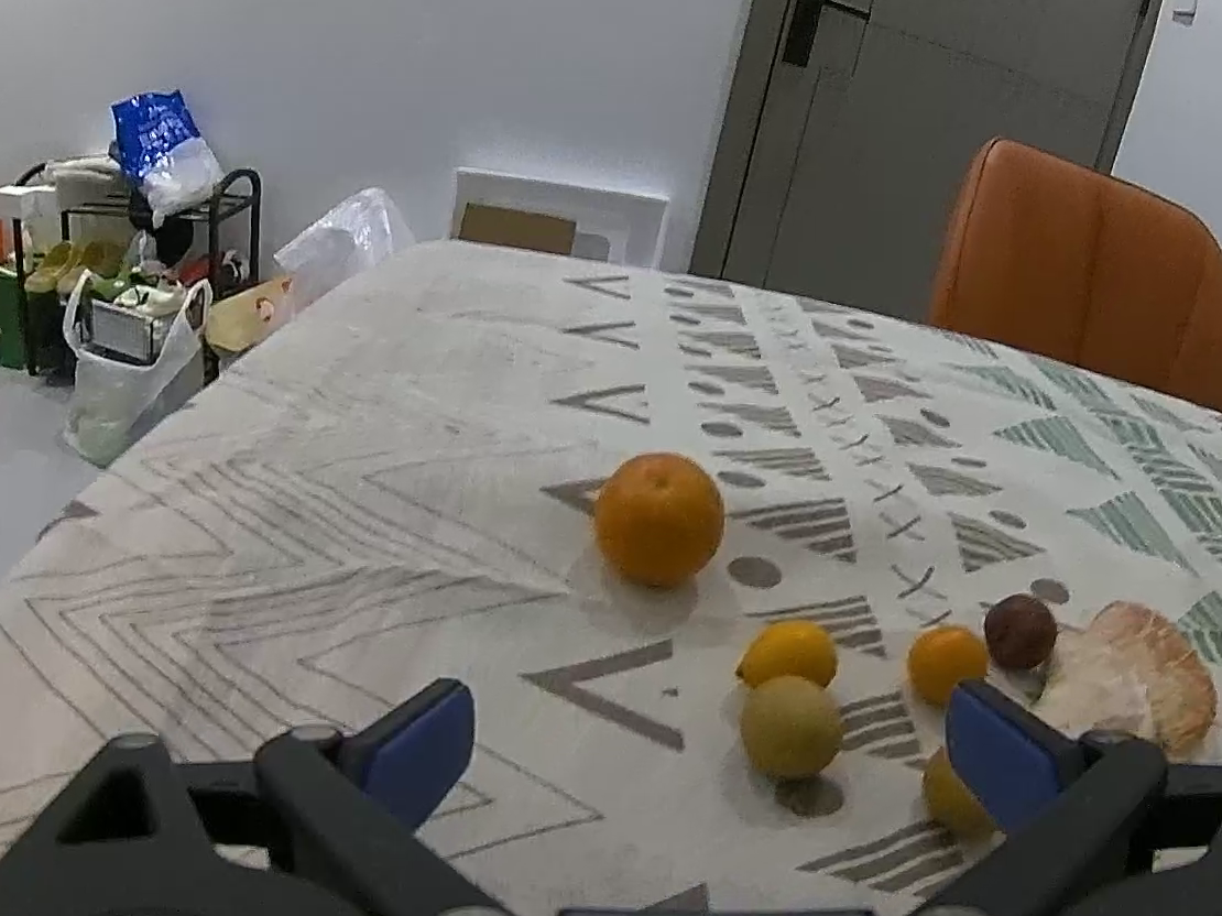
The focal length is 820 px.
**Width of the bigger orange greater than 6cm? Return a boolean.**
False

**What's the depth to the bigger orange?**
Looks like 24.8cm.

**How far from the camera would you say the yellow-green fruit at x=792, y=726 is?**
Its depth is about 19.9cm.

**open gripper how much for the yellow-green fruit at x=792, y=726?**
The yellow-green fruit at x=792, y=726: about 2.6cm.

